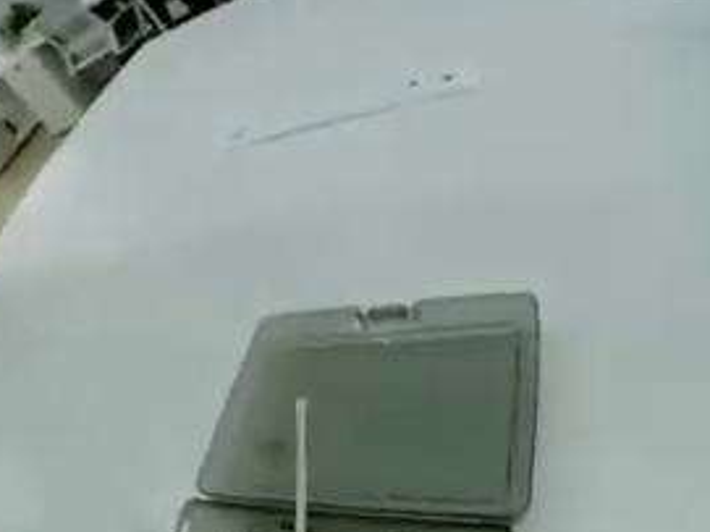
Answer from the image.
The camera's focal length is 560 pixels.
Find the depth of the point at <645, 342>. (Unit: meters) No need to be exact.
0.26

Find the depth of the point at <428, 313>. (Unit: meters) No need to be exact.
0.29

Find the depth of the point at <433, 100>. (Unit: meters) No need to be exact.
0.47

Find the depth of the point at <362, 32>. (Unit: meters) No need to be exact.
0.64

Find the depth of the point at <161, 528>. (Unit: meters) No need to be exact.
0.29

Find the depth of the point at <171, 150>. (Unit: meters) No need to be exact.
0.64

